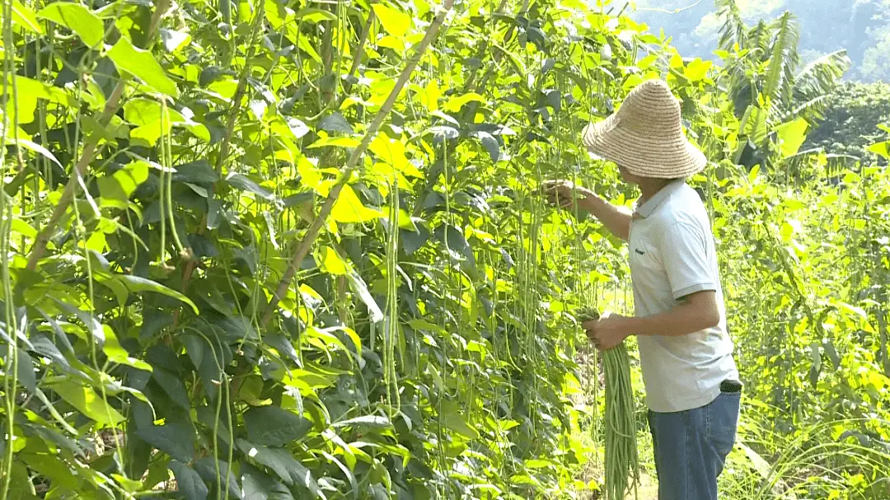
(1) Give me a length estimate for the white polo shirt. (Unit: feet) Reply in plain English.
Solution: Maybe 2.2 feet.
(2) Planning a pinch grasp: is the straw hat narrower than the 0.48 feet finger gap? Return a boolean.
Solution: False
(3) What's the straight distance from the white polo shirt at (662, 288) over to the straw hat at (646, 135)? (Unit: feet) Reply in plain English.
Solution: About 1.5 feet.
